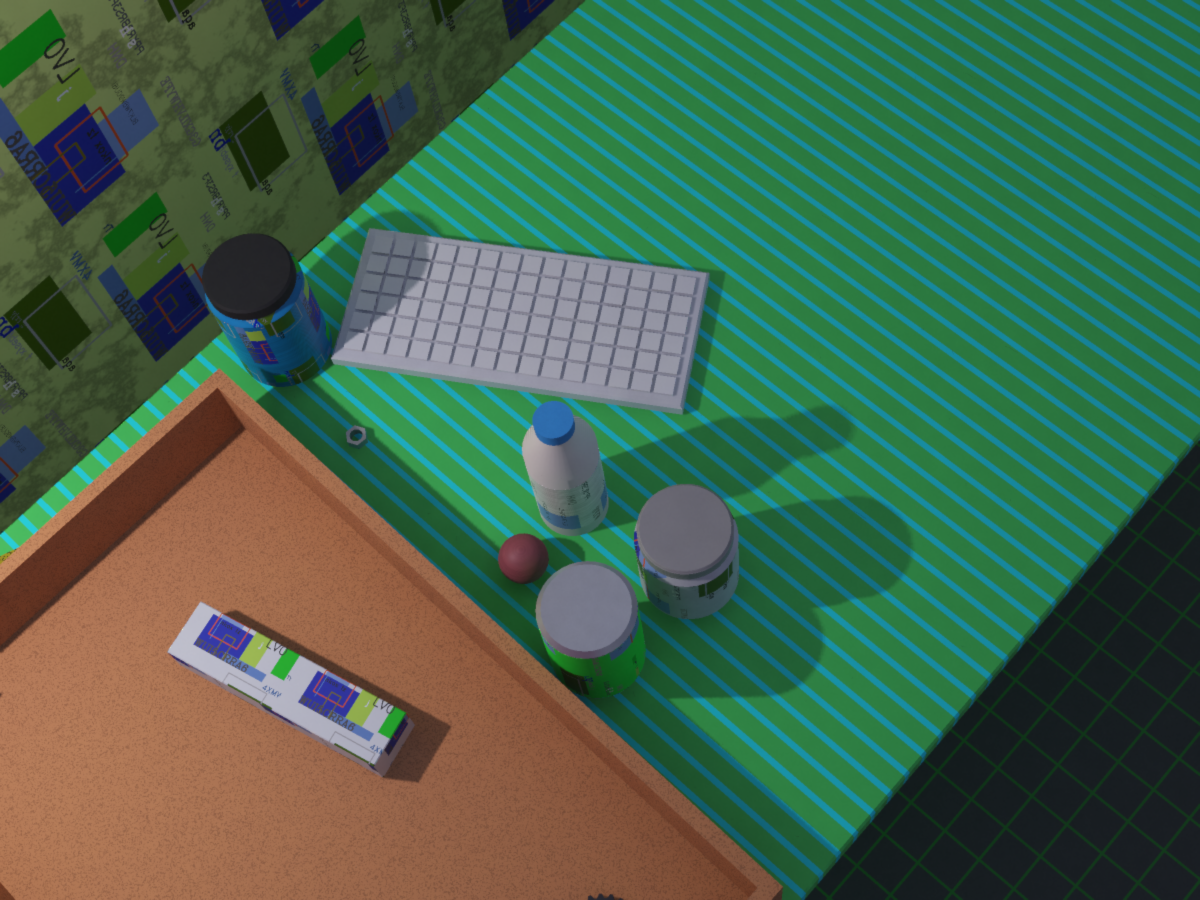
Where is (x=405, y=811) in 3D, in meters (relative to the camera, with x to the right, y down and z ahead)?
(-0.146, 0.272, 1.280)

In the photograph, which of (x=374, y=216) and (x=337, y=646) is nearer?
(x=337, y=646)

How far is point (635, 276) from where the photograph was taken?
144.1 cm

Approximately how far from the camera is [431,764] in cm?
129.3

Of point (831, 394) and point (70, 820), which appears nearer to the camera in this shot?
point (70, 820)

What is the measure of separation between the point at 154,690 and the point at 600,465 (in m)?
0.394

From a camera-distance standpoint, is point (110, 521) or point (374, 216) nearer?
point (110, 521)

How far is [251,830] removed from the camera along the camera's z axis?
1284mm

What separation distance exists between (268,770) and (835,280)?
61.3 centimetres

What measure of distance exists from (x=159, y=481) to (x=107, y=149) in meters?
0.488

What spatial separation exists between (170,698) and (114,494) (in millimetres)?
167

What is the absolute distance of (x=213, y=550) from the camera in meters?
1.381

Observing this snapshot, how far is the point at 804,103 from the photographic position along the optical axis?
59.82 inches

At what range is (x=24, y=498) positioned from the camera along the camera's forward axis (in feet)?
6.502

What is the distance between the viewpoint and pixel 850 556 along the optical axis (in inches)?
52.77

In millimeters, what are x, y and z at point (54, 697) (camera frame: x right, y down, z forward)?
(-429, 195, 1340)

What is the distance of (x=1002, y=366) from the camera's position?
1.397 meters
